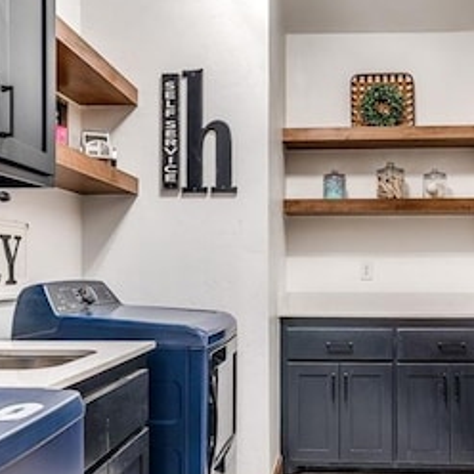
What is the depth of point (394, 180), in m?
3.475
